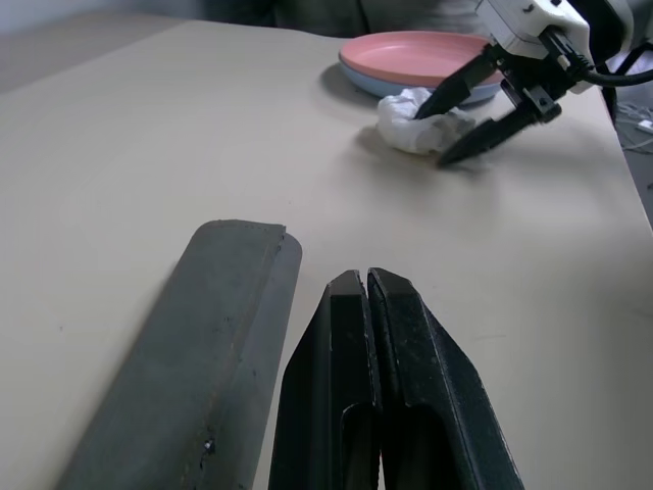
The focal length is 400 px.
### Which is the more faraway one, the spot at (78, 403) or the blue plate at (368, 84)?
Looks like the blue plate at (368, 84).

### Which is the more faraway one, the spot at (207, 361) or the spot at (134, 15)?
Looks like the spot at (134, 15).

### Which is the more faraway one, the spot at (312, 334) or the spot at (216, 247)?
Looks like the spot at (216, 247).

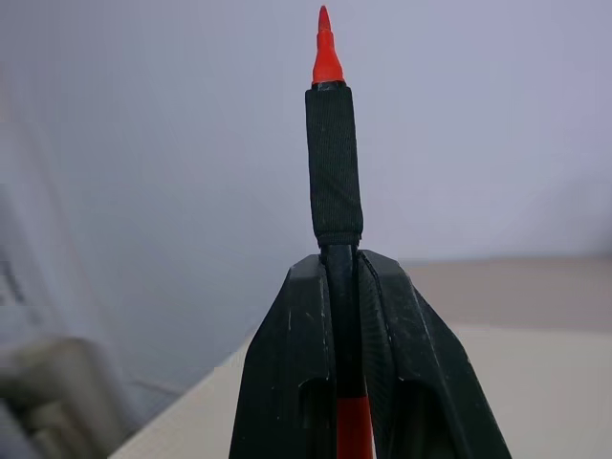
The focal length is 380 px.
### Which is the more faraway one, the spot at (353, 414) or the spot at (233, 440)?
Looks like the spot at (353, 414).

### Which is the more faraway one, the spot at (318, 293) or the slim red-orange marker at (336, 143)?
Looks like the slim red-orange marker at (336, 143).

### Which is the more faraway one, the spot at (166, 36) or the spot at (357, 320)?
Looks like the spot at (166, 36).

